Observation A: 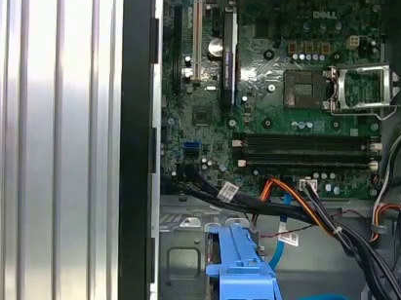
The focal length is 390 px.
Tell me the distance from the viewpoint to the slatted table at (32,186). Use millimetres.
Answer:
441
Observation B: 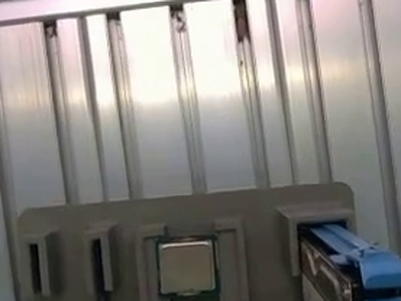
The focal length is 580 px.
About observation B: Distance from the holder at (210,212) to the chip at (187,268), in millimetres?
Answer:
37
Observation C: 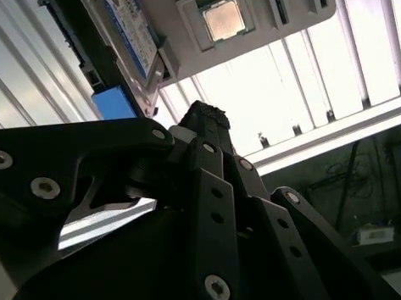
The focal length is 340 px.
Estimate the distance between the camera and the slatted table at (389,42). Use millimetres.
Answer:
347
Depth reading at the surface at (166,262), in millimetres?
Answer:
74
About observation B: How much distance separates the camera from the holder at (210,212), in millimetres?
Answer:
353
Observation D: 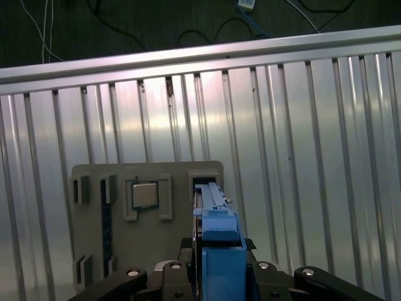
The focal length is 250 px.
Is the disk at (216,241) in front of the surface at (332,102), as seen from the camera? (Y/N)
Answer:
Y.
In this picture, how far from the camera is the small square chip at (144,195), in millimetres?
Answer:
328
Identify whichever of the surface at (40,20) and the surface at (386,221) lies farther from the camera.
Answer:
surface at (40,20)
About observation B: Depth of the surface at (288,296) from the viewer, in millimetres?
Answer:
351
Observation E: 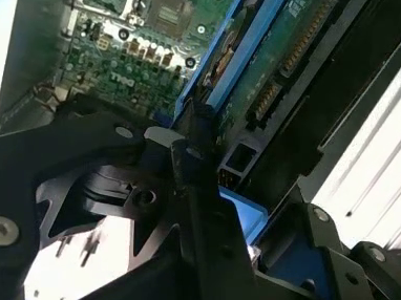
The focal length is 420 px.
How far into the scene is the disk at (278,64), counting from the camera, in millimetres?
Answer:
122
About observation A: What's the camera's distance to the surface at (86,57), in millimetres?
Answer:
452
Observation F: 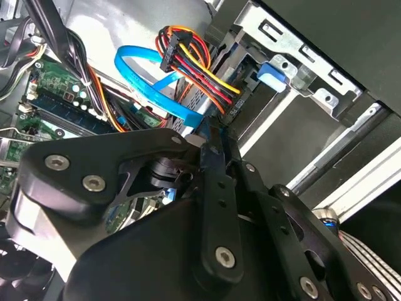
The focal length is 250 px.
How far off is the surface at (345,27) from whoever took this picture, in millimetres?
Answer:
113
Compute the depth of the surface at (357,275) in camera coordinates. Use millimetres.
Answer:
84
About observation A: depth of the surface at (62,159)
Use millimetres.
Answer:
443
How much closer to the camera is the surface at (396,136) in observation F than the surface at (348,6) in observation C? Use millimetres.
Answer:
183
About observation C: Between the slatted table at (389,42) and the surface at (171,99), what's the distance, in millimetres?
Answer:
234
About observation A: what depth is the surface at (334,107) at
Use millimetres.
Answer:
420
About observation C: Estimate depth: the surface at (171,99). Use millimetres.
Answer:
378
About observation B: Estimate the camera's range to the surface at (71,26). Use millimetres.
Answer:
366
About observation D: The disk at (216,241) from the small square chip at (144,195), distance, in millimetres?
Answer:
222
